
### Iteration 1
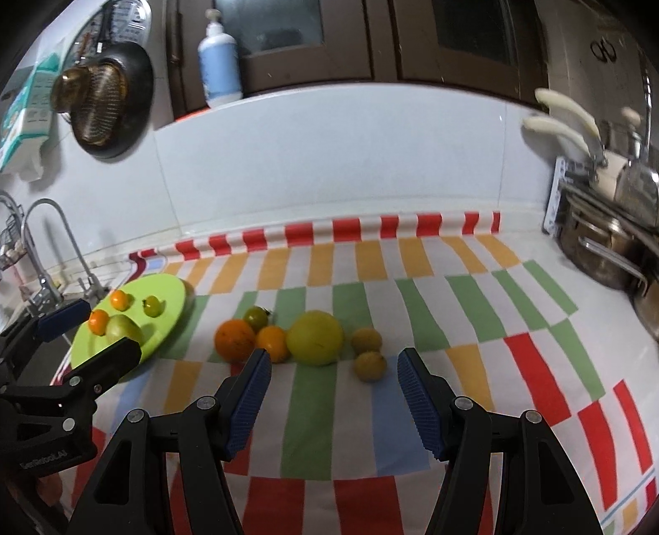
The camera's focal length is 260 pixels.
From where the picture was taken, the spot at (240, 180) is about 0.378 meters away.
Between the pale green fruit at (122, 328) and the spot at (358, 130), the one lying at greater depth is the spot at (358, 130).
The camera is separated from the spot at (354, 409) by 0.182 meters.
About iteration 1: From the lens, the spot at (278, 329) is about 0.233 meters away.

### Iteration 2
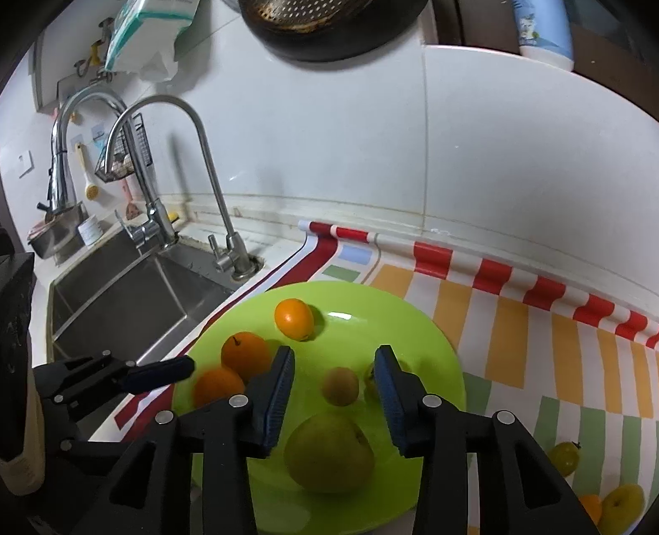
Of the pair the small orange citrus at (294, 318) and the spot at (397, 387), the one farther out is the small orange citrus at (294, 318).

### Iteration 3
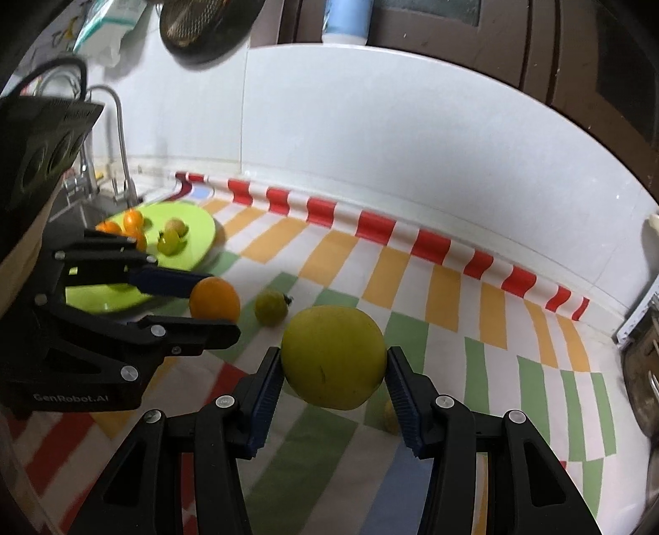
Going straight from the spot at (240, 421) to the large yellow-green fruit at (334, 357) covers 0.042 meters.
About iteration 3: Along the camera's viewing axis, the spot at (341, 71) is 0.244 meters out.
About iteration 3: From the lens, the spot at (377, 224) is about 0.313 meters away.
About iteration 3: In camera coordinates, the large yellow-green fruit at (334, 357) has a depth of 0.094 meters.
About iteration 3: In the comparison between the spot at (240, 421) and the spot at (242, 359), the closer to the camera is the spot at (240, 421).
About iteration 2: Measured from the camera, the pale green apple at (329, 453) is 0.100 meters away.
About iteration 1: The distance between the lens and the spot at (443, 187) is 0.384 meters.
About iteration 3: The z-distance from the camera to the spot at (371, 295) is 0.250 meters.
